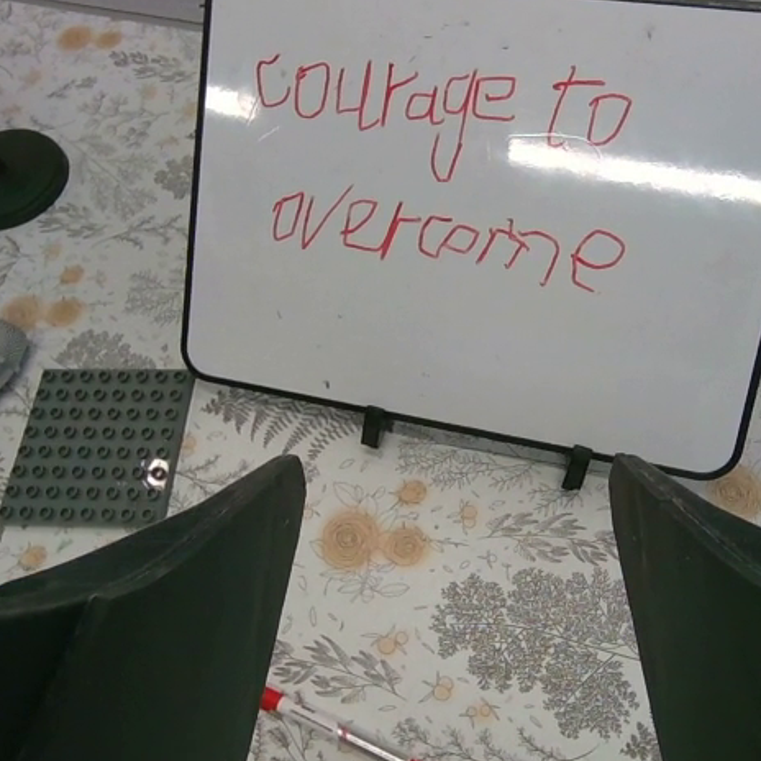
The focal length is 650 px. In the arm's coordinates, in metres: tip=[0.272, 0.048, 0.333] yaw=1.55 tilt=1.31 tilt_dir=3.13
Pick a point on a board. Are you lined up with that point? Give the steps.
Board: at (492, 214)
Where the gripper would land, going straight down: (492, 615)
Error right in the image ≈ 0.008 m
Error up in the image ≈ 0.245 m
Image right, in the arm's axes = (cos(yaw), sin(yaw)) = (cos(1.55), sin(1.55)) = (0.021, 1.000)
Image up, in the arm's axes = (-sin(yaw), cos(yaw)) = (-1.000, 0.021)
Move = error right · image right + error up · image up = 0.008 · (0.021, 1.000) + 0.245 · (-1.000, 0.021) = (-0.245, 0.013) m
New position = tip + move = (0.272, 0.048) + (-0.245, 0.013) = (0.027, 0.061) m
Distance to move = √((-0.245)² + 0.013²) = 0.245 m
Lined up (within 0.02 m)? 0.245 ≥ 0.02, so no
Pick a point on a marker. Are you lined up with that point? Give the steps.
Marker: at (277, 699)
Where the gripper would land, going straight down: (492, 615)
Error right in the image ≈ -0.142 m
Error up in the image ≈ -0.053 m
Image right, in the arm's axes = (cos(yaw), sin(yaw)) = (cos(1.55), sin(1.55)) = (0.021, 1.000)
Image up, in the arm's axes = (-sin(yaw), cos(yaw)) = (-1.000, 0.021)
Move = error right · image right + error up · image up = -0.142 · (0.021, 1.000) + (-0.053) · (-1.000, 0.021) = (0.050, -0.143) m
New position = tip + move = (0.272, 0.048) + (0.050, -0.143) = (0.322, -0.095) m
Distance to move = √(0.050² + (-0.143)²) = 0.151 m
Lined up (within 0.02 m)? 0.151 ≥ 0.02, so no
